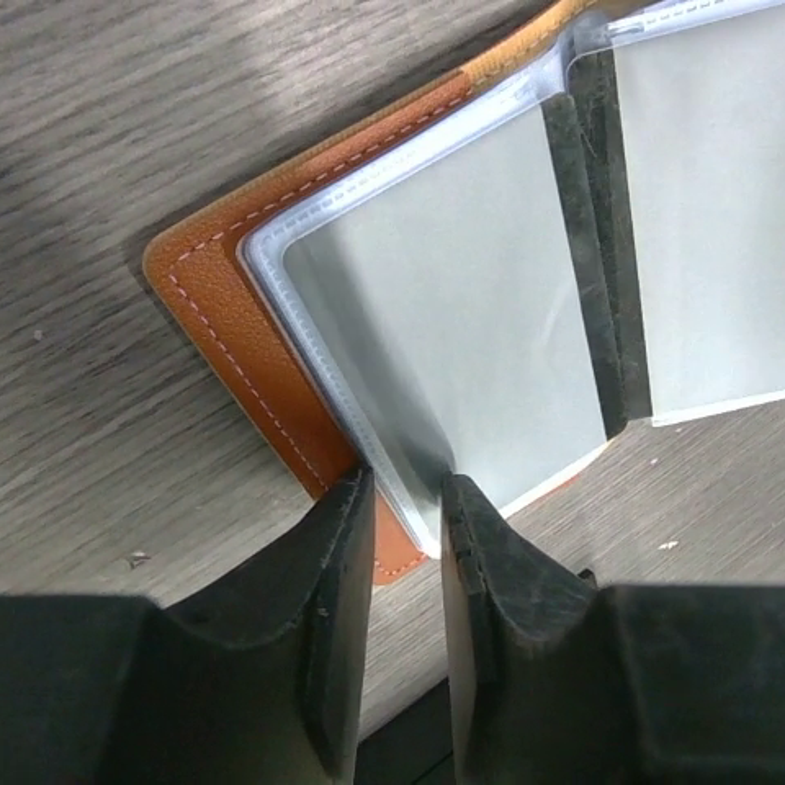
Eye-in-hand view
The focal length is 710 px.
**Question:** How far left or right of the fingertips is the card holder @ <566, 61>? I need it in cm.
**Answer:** 2.9 to the right

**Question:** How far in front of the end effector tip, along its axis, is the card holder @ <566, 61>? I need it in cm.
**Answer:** 3.7

